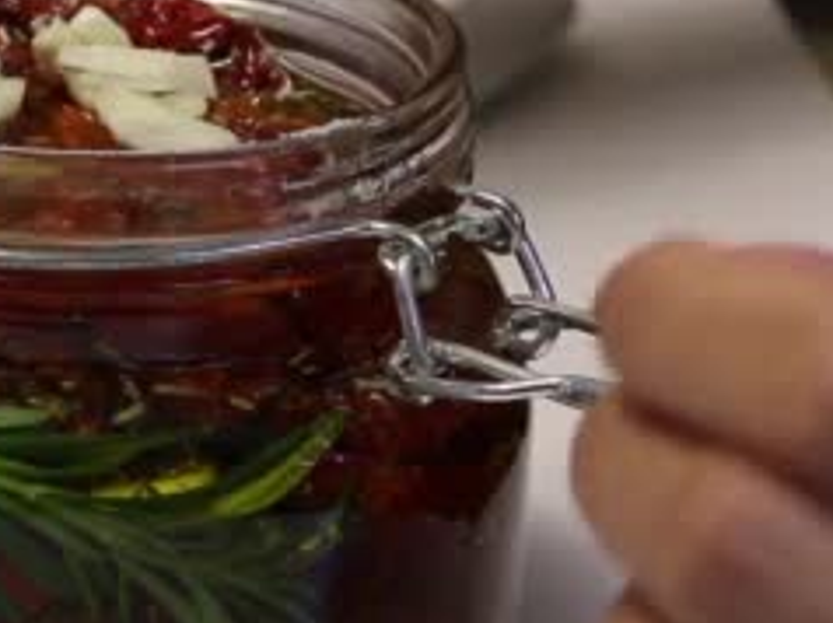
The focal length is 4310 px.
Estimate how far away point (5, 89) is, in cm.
50.8
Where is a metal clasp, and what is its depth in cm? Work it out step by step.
Pixel: (512, 330)
Edges: (421, 225), (582, 407)
Apparent size = √((582 − 421)² + (407 − 225)²) = 243 px
Real size ≈ 2.7 cm
Distance from the camera = focal length × real size ÷ apparent size = 4310 × 2.7 ÷ 243 = 47.9 cm
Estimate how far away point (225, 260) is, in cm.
47.4
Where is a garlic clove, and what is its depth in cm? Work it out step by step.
Pixel: (138, 68)
Edges: (57, 61), (215, 78)
Apparent size = √((215 − 57)² + (78 − 61)²) = 159 px
Real size ≈ 1.9 cm
Distance from the camera = focal length × real size ÷ apparent size = 4310 × 1.9 ÷ 159 = 51.5 cm
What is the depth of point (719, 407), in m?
0.436
